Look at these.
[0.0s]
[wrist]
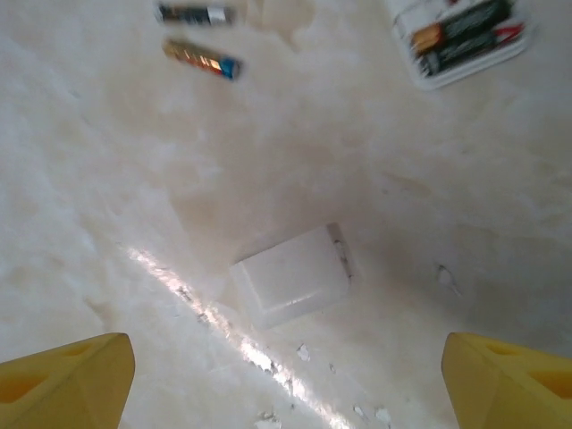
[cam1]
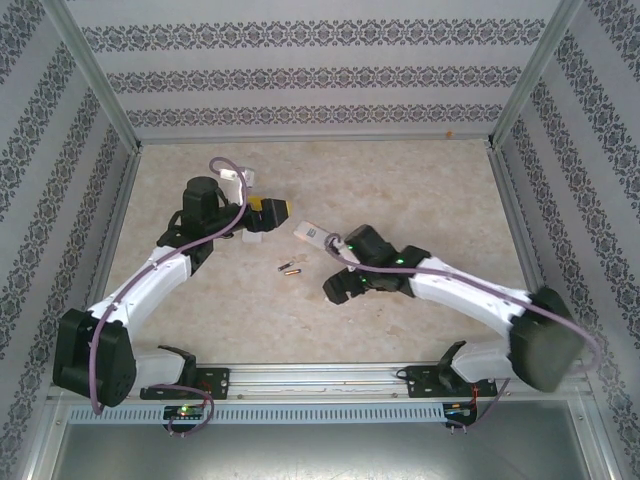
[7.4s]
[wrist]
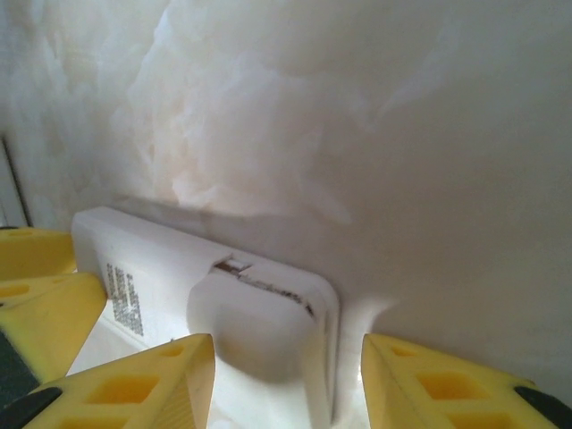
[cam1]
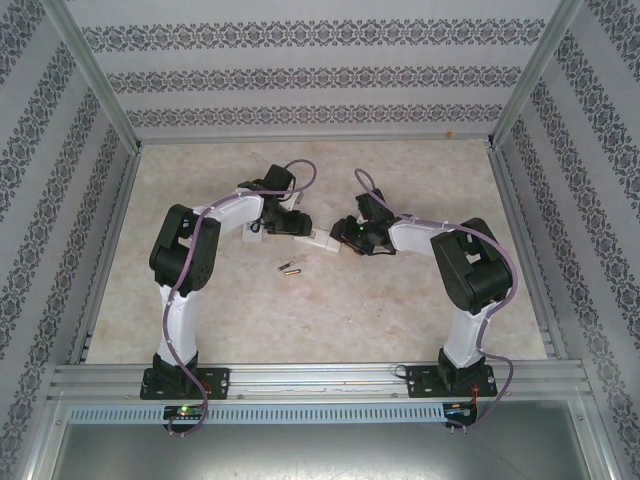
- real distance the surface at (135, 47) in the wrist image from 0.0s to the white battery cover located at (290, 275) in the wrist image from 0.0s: 15.8 centimetres
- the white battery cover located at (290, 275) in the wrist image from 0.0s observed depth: 17.9 centimetres
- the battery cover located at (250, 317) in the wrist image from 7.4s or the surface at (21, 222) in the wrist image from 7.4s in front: the battery cover located at (250, 317) in the wrist image from 7.4s
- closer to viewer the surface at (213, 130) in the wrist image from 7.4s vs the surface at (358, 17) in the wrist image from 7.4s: the surface at (358, 17) in the wrist image from 7.4s
